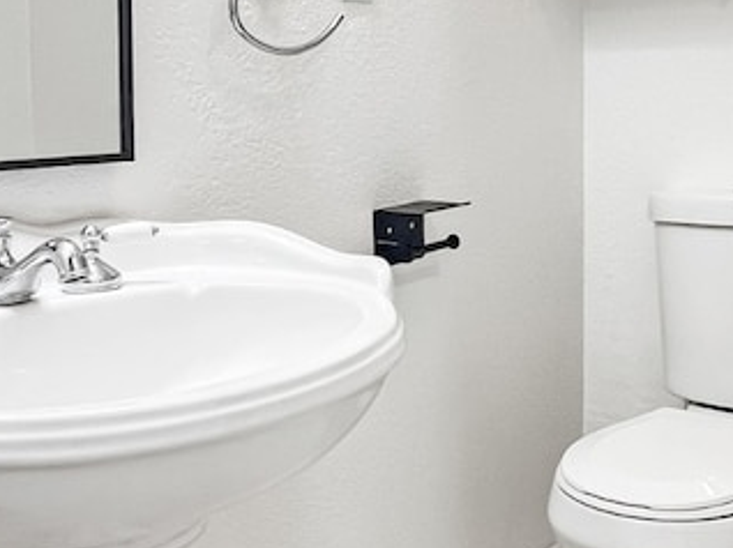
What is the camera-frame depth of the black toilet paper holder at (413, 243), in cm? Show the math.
Edges: (372, 215), (468, 205)
Real size parallel to the image plane ≈ 15.6 cm
Size in pixels = √((468 - 372)² + (215 - 205)²) = 97 px
Focal length ≈ 1040 px
Depth = focal length × real size / size in pixels = 1040 × 15.6 / 97 = 167.3 cm
